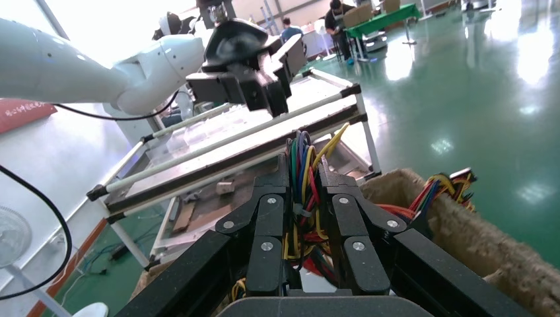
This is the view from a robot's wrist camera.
**Question:** At what distance from the camera does the point at [264, 142] appear?
**Answer:** About 107.6 centimetres.

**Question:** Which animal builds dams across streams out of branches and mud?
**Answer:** The beaver

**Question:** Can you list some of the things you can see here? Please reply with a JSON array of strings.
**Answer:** ["white robot arm", "black gripper fingers", "bundle of colorful wires", "metal-framed table", "green-covered table", "people in the background"]

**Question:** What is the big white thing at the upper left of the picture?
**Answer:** A robot arm

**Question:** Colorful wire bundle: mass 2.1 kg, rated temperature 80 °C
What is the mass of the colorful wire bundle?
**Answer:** The colorful wire bundle has a mass of 2.1 kg.

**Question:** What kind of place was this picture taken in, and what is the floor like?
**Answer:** It looks like a large indoor workshop or lab with a shiny green floor.

**Question:** Guess how far point [15, 43] is from the lens.
**Answer:** About 34.2 centimetres.

